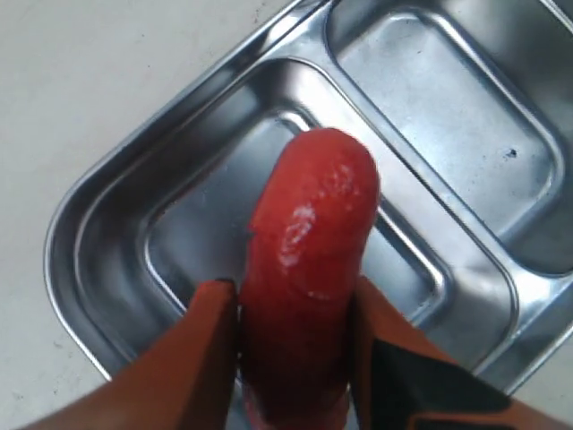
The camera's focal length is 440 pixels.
Input: Measure the straight-line distance from point (450, 98) to point (132, 117). In inches, please. Digits only.
Output: 6.1
Input: Find a shiny tray and give the pixel.
Output: (98, 269)
Input: am i right that point (540, 52) is further from camera than point (106, 192)
Output: Yes.
Input: Do you have the glossy red sausage in sight?
Output: Yes.
